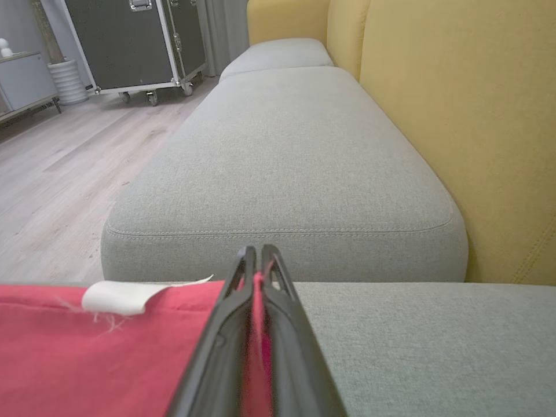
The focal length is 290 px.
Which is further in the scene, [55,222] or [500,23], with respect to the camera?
[55,222]

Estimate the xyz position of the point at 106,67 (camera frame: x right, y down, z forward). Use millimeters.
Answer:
(-1307, -1082, 2140)

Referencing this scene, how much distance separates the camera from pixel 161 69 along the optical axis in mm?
2146

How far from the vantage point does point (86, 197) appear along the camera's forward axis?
1.153 meters

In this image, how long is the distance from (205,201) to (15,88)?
252.7cm

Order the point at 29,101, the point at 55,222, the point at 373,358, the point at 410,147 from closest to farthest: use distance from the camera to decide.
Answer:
the point at 373,358 → the point at 410,147 → the point at 55,222 → the point at 29,101

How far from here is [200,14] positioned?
2.826 meters

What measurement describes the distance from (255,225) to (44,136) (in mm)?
2268

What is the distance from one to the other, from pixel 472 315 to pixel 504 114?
0.906 ft

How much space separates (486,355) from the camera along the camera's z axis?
20.2cm

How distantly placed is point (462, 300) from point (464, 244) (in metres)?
0.172

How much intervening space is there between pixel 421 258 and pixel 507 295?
12.0 centimetres

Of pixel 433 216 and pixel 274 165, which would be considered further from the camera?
pixel 274 165

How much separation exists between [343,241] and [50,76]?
9.727 feet

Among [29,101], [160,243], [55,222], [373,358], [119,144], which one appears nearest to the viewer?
[373,358]

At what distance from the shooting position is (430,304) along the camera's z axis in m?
0.250

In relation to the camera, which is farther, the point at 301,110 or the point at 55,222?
the point at 55,222

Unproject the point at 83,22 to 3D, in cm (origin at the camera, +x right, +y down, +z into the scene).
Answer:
(-137.9, -133.0, 197.4)

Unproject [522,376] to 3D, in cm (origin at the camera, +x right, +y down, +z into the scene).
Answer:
(16.4, 11.2, 18.8)

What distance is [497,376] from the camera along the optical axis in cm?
18.8

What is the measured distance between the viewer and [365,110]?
71.6 cm

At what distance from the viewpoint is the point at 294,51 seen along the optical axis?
1.654m

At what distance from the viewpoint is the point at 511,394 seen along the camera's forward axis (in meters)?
0.177
